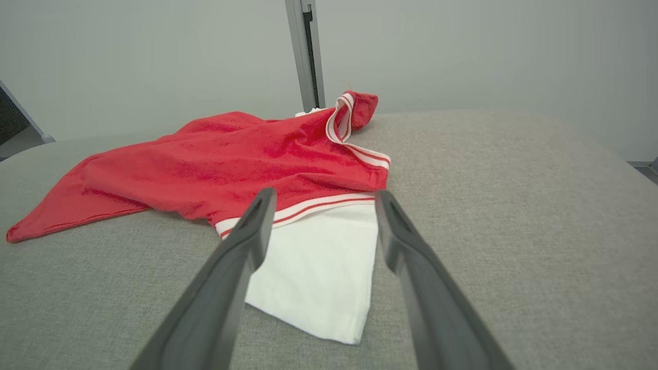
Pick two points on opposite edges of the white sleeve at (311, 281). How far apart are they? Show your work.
Actual span ≈ 10.5 cm
Endpoints: (301, 330), (329, 205)
Span in the image = √((329 − 301)² + (330 − 205)²) = 128 px
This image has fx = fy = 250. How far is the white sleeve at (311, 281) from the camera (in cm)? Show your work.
Depth = focal length × actual span ÷ span in the image = 250 × 10.5 ÷ 128 = 20.5 cm
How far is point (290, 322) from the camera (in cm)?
17.0
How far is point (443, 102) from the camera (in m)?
0.656
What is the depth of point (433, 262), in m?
0.075
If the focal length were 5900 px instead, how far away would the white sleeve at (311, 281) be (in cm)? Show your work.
Depth = focal length × actual span ÷ span in the image = 5900 × 10.5 ÷ 128 = 484.0 cm
